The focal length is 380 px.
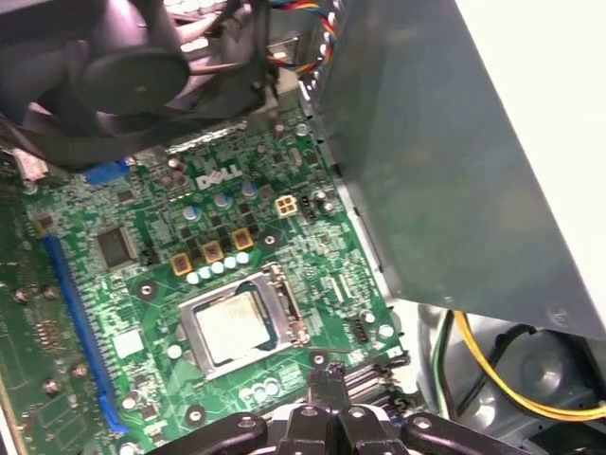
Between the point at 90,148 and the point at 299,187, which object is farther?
the point at 299,187

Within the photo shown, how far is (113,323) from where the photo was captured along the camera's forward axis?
208 millimetres

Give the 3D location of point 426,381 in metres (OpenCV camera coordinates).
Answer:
(0.077, 0.092, 0.230)

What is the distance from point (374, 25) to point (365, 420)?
131mm

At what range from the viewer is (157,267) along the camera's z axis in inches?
8.43

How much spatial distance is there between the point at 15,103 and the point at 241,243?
0.121 metres

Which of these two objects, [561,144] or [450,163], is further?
[450,163]

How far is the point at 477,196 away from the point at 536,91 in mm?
34

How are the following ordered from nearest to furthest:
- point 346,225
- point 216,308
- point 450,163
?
1. point 450,163
2. point 216,308
3. point 346,225

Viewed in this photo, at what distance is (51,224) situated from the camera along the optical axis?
210mm

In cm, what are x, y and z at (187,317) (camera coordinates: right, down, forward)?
(-6.3, 4.7, 20.9)

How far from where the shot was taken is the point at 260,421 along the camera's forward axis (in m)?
0.100

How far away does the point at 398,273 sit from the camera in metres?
0.212

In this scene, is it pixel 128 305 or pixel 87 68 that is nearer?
pixel 87 68

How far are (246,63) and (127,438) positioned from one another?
20.1cm

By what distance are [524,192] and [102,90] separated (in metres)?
0.129

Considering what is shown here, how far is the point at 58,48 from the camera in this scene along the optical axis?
10.9cm

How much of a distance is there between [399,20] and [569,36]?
0.048 meters

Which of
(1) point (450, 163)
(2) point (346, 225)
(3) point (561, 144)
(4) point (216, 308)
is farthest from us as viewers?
(2) point (346, 225)

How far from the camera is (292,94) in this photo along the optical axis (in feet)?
0.699

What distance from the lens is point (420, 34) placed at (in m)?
0.111

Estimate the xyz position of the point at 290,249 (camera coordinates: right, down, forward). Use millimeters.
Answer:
(-7, 10, 224)

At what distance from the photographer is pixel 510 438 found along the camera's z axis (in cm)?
23.2
